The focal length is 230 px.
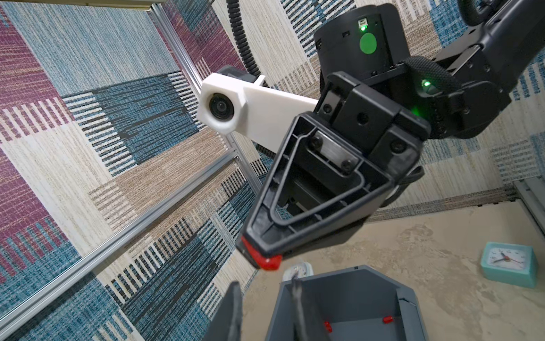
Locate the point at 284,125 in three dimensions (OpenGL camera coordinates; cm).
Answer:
(0.8, 3.0, -16.1)

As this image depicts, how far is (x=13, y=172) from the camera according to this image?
1.480 feet

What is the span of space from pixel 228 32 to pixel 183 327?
81.5 cm

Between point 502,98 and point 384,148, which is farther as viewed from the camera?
point 502,98

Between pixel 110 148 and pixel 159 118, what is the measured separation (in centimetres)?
17.1

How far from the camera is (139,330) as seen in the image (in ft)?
1.863

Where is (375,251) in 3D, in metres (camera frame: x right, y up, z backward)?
(0.273, -0.199, -0.632)

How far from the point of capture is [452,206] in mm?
663

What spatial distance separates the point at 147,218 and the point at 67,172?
19.8cm

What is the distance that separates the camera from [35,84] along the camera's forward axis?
502mm

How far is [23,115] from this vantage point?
1.566 ft

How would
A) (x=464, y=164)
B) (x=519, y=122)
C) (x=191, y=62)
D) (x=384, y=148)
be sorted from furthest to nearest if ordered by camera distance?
(x=191, y=62) → (x=464, y=164) → (x=519, y=122) → (x=384, y=148)

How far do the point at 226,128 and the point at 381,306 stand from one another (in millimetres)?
474

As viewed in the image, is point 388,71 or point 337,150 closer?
point 337,150

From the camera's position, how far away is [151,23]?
77.3cm

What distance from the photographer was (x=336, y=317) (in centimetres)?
51.4

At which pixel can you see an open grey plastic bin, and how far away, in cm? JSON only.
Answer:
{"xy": [361, 305], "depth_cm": 48.1}

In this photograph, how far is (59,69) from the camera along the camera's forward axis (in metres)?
0.544
